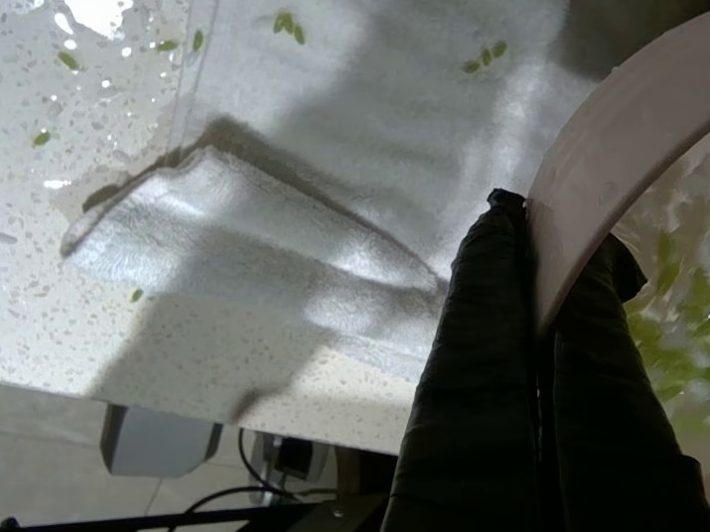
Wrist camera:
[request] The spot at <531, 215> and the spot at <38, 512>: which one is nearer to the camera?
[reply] The spot at <531, 215>, it seems.
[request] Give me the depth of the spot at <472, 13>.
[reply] It's 30.5 centimetres away.
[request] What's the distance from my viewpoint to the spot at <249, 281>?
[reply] Close to 33.4 centimetres.
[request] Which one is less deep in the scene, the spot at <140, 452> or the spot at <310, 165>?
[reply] The spot at <310, 165> is nearer.
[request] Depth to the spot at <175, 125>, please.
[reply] About 31.6 centimetres.
